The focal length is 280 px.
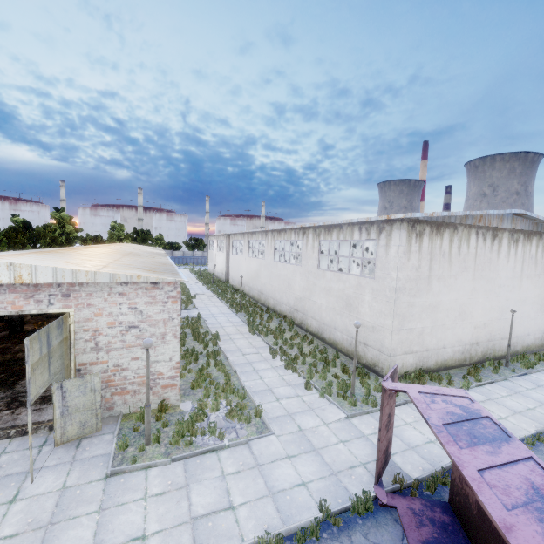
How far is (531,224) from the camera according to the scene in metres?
17.1

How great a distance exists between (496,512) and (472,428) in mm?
2007

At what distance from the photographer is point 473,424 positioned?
556 centimetres

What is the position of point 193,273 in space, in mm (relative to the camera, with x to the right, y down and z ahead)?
(-15987, 274, 57008)

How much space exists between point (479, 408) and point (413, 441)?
4.54m

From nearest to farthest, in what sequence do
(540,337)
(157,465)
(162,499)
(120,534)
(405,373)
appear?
(120,534) < (162,499) < (157,465) < (405,373) < (540,337)

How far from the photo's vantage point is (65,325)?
30.1ft

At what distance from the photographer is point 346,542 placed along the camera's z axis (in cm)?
622

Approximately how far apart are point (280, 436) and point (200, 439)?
8.78 ft

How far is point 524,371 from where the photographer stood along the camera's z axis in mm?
15687

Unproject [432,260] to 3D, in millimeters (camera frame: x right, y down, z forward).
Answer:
(8137, -594, 14151)

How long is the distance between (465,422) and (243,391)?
28.9ft

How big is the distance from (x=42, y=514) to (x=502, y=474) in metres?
9.54

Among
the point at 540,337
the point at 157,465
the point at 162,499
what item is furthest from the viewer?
the point at 540,337

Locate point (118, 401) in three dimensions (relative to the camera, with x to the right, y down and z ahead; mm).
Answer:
(-5680, 4776, 10298)

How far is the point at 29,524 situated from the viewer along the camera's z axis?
6316 millimetres

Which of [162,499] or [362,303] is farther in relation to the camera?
[362,303]

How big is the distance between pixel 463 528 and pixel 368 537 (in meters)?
2.24

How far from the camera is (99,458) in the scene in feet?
27.2

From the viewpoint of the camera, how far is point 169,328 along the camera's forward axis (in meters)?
10.7

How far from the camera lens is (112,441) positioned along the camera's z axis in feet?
29.5

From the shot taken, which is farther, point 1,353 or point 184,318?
point 184,318

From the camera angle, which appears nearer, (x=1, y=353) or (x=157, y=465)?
(x=157, y=465)
